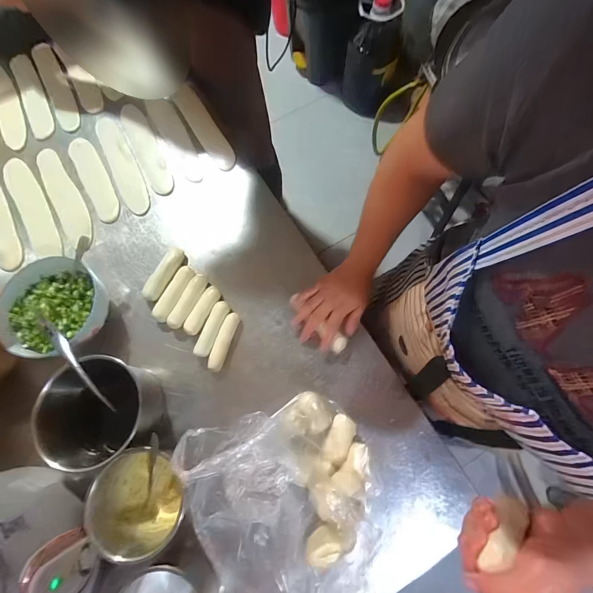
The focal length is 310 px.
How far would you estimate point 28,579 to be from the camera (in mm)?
340

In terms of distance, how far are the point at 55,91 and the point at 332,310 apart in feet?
2.89

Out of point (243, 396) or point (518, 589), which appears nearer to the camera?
point (518, 589)

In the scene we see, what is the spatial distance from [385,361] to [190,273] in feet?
1.27

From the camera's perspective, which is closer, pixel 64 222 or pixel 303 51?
pixel 64 222

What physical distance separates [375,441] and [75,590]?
1.405 ft

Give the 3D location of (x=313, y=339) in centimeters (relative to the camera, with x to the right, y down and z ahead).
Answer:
(3.0, 7.5, 54.8)

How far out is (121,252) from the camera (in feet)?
2.11

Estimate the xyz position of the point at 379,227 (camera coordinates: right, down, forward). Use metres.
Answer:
(0.126, -0.106, 0.479)

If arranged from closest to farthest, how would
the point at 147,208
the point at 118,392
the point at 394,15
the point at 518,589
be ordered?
the point at 518,589, the point at 118,392, the point at 147,208, the point at 394,15

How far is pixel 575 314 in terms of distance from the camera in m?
0.18

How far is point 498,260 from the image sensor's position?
0.693ft

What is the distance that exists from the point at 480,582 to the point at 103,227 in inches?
30.40

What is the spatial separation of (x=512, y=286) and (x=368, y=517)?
0.38 m

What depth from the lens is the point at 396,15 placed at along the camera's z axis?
4.870 feet

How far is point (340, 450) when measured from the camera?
48.6 centimetres

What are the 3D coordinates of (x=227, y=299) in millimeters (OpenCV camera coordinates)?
(-127, 6, 581)

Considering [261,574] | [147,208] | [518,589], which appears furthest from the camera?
[147,208]

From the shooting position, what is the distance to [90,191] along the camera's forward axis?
66.9 cm

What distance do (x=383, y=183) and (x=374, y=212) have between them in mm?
46

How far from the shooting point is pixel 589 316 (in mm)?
173

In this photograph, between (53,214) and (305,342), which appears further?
(53,214)

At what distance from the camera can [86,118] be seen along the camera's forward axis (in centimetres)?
74.2
